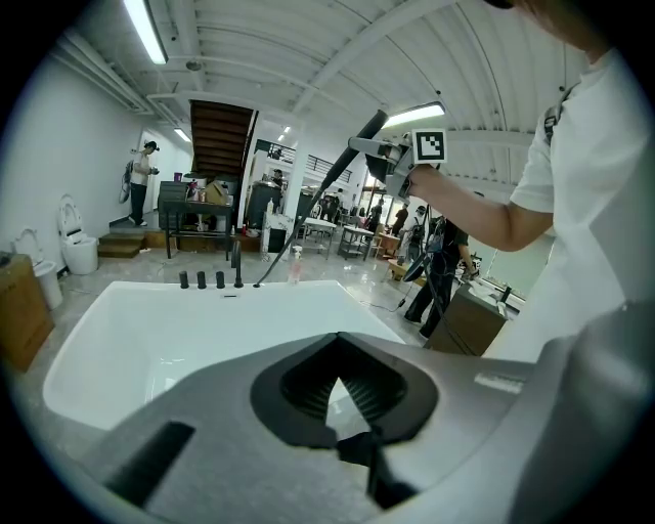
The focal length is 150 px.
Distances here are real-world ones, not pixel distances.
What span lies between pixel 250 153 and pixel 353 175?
13.604 feet

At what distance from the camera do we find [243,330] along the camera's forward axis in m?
0.58

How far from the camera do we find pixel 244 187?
2.54m

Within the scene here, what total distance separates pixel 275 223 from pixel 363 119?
2515 millimetres

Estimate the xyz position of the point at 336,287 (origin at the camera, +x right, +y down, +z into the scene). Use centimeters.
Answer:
(3.3, 20.4, 112.5)

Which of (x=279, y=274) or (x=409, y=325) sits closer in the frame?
(x=409, y=325)

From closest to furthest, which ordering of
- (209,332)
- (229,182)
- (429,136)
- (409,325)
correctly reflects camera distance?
1. (429,136)
2. (209,332)
3. (409,325)
4. (229,182)

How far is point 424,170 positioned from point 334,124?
353.0 centimetres

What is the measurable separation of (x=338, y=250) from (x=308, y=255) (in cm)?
106.3

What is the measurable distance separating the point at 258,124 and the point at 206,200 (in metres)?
1.75

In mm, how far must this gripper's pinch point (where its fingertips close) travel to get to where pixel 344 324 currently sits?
729

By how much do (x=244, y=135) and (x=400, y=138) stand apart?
3.42 m

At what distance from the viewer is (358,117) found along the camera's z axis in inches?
87.10

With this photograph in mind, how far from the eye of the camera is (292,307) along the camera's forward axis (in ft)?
2.64

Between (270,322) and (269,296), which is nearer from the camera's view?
(270,322)

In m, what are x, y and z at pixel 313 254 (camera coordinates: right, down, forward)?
(-0.424, -0.122, 3.602)

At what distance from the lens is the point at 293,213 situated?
2959 mm

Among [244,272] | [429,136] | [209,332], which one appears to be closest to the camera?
[429,136]

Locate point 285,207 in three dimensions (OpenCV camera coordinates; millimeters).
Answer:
(-925, -1037, 2907)

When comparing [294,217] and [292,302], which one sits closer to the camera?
[292,302]

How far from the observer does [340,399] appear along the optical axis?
1.257 ft

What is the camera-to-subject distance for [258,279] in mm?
1992

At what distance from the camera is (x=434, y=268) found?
4.401 ft

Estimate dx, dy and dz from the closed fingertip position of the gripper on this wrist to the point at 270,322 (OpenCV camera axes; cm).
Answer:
(-29.6, 24.7, 56.2)

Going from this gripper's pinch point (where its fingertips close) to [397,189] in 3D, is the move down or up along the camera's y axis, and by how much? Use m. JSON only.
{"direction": "up", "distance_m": 0.204}

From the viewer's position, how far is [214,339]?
0.49 meters

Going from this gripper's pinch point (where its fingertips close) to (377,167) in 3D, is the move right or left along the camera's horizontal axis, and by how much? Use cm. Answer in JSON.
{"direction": "right", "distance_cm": 9.9}
